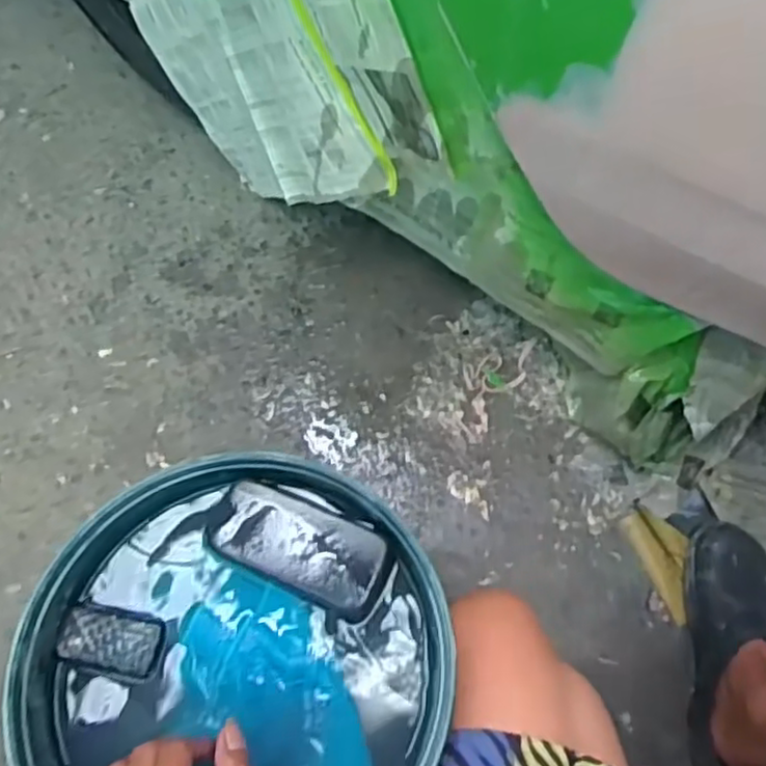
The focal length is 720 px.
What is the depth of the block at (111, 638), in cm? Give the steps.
Endpoints: (61, 626), (161, 657)
Real size ≈ 8.0 cm
Size in the image = √((161 - 61)² + (657 - 626)²) = 105 px
Depth = focal length · real size / size in the image = 720 · 8.0 / 105 = 54.9 cm
